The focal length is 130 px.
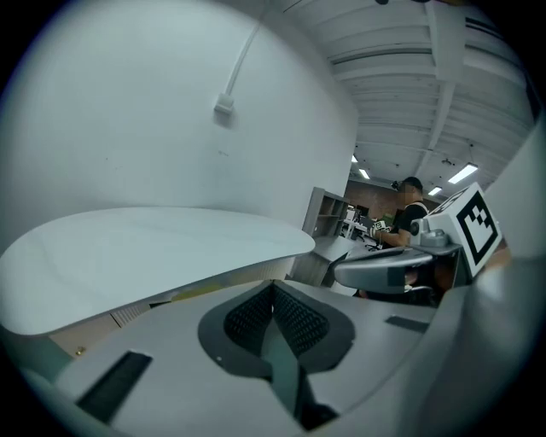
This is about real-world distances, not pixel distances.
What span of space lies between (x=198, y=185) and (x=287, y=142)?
68.4cm

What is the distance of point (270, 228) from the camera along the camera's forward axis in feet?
1.95

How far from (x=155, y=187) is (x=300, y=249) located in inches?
27.36

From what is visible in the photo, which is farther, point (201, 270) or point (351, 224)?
point (351, 224)

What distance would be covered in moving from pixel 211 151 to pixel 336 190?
159.7 cm

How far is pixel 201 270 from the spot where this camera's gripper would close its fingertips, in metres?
0.21

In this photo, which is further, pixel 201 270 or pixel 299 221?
pixel 299 221

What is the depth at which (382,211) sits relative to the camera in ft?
13.82

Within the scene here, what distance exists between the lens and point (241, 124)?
2.039 feet

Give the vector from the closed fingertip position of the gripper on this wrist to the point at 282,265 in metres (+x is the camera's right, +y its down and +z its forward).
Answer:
(0.033, 0.147, 0.414)

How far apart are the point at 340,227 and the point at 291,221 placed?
1.09m

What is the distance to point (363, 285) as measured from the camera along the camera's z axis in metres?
0.10

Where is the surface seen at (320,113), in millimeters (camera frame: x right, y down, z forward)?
(445, -985, 976)

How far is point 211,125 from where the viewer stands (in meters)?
0.53

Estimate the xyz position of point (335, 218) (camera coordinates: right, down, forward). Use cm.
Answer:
(85.9, -0.5, 166.3)

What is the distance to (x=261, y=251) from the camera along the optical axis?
376 mm

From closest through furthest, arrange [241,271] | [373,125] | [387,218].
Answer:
[241,271] → [373,125] → [387,218]

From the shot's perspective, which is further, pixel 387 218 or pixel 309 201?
pixel 387 218

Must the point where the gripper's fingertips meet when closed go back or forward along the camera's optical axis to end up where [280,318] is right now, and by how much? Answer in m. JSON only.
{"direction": "back", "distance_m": 0.022}

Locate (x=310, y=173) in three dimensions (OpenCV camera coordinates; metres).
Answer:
(0.357, -0.423, 1.151)

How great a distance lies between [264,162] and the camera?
80.2 cm

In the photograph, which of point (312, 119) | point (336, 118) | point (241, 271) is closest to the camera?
point (241, 271)

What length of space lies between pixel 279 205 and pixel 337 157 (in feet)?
3.46

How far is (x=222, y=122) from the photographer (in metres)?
0.56

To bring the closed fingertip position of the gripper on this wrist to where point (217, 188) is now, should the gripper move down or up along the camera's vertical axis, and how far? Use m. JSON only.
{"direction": "up", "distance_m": 0.222}

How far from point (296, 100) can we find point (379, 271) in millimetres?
1171

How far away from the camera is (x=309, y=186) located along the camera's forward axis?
47.16 inches
